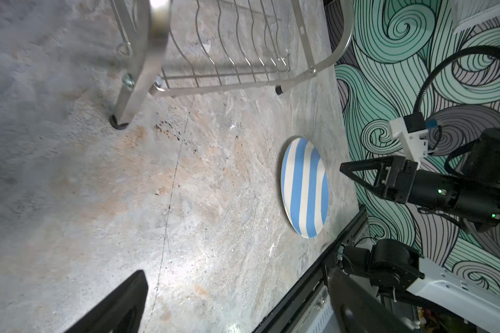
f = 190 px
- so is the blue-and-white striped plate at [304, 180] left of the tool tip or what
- no
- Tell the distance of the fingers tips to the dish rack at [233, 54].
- Approximately 317 millimetres.
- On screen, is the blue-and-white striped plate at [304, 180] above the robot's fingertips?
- Yes.
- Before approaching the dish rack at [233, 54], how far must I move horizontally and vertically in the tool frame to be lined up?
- 4 millimetres left, 105 millimetres up.
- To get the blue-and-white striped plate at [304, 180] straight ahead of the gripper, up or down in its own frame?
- Down.
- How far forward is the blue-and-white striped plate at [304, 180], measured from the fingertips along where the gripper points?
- Approx. 307 millimetres.
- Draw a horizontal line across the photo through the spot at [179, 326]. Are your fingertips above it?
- Yes.
